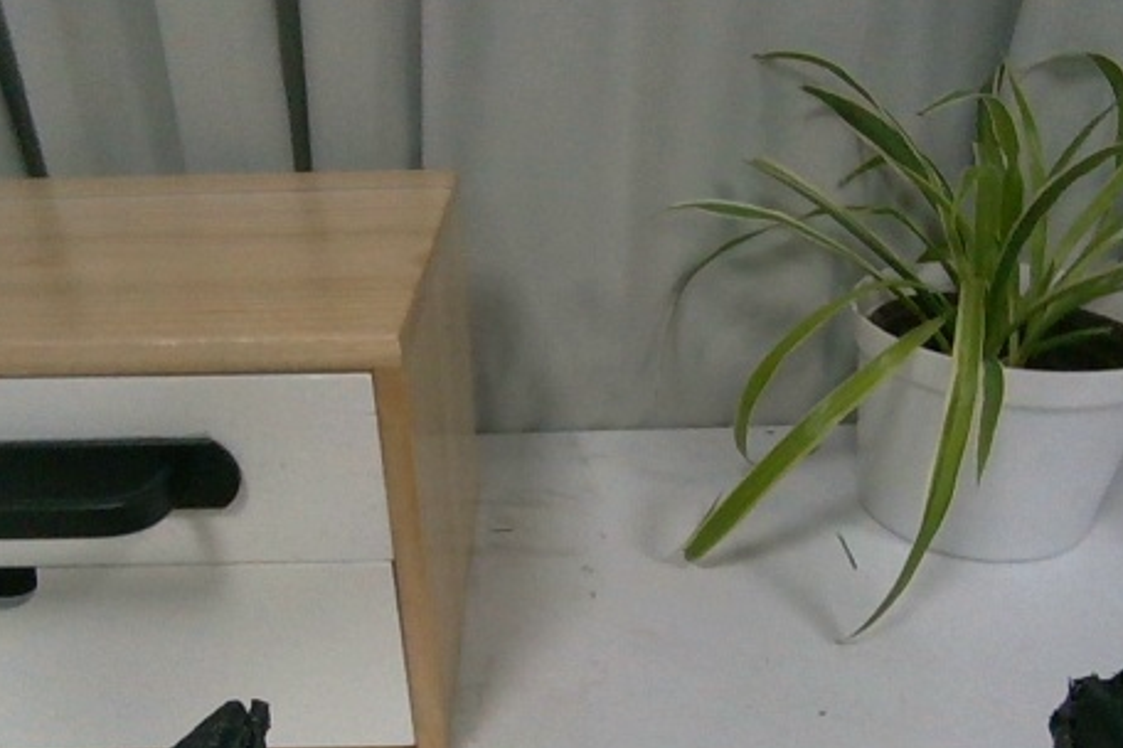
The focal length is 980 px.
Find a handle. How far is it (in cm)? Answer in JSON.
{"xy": [92, 485], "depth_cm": 33.1}
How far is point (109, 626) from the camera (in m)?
0.39
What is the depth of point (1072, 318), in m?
0.57
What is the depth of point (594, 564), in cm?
57.1
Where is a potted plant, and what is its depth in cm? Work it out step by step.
Pixel: (1001, 289)
Endpoints: (1002, 65), (1002, 554)
Size in pixels = 554 - 65 = 489 px
Actual size ≈ 28.2 cm
Distance = focal length × actual size / size in pixels = 980 × 28.2 / 489 = 56.5 cm
